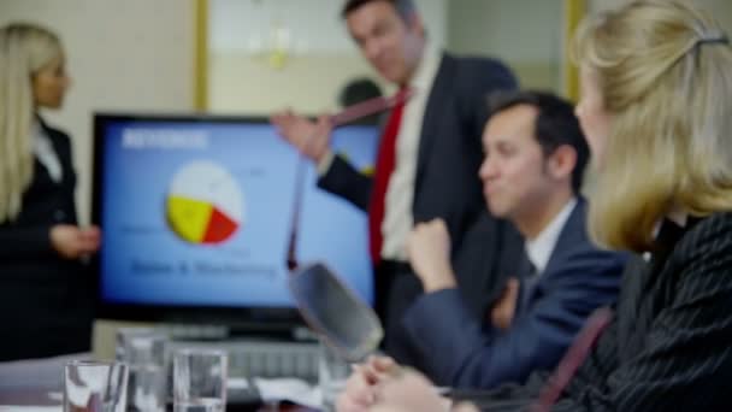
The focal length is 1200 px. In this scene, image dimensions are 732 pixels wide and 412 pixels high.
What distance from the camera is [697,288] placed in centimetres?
146

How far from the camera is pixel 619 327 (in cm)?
178

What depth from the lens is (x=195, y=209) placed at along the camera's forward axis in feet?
12.9

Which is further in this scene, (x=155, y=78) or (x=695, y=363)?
(x=155, y=78)

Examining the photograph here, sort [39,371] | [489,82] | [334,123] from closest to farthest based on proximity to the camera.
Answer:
[39,371] → [489,82] → [334,123]

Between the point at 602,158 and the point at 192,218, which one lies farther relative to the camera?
the point at 192,218

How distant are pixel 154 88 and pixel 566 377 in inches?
121

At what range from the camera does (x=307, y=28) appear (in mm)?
4359

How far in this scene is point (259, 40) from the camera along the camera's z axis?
435cm

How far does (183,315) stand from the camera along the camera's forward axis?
3.99m

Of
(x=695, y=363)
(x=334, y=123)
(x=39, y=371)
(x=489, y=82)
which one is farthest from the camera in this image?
(x=334, y=123)

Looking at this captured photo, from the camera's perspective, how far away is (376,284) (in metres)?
3.87

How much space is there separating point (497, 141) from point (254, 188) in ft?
4.62

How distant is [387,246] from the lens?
3.39 metres

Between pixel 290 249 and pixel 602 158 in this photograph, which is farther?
pixel 290 249

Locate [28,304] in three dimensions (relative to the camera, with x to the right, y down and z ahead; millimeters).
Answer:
(-1022, 297, 3645)

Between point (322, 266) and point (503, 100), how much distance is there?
124cm

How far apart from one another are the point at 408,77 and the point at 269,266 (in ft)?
3.01

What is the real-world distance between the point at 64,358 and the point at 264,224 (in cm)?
162

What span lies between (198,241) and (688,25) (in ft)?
8.49

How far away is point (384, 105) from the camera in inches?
149

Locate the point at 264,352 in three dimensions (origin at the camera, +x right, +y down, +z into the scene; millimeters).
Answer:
(-323, 465, 3826)

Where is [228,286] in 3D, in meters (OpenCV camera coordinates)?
(-0.46, 0.27, 3.99)
